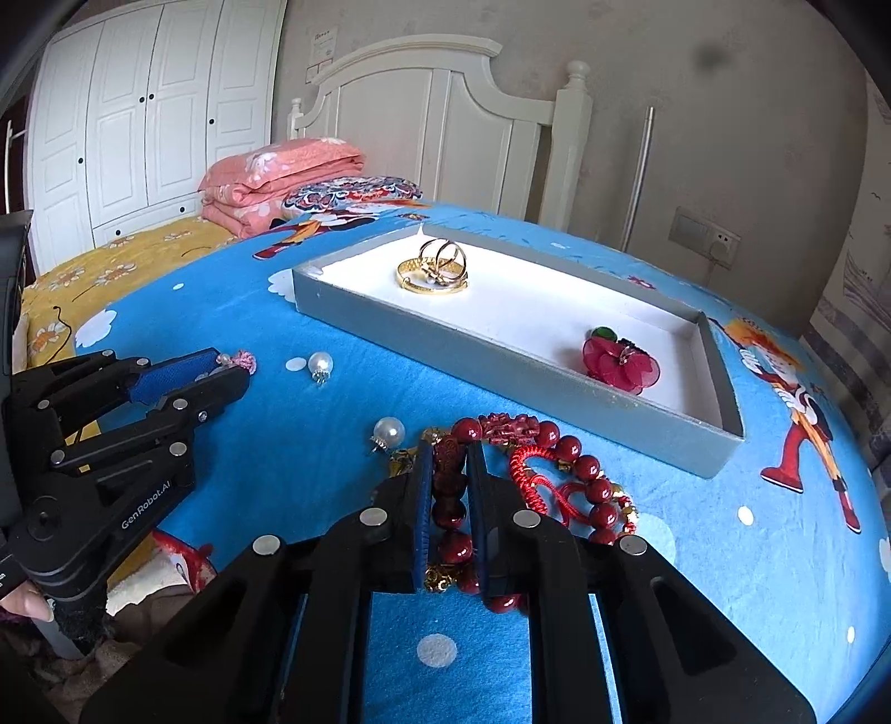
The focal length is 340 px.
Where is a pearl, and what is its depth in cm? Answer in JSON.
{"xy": [388, 433], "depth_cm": 14.1}
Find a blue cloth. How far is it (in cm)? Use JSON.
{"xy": [285, 463], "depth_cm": 13.3}
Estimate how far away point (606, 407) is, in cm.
14.9
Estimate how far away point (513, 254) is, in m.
0.30
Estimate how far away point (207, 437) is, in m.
0.14
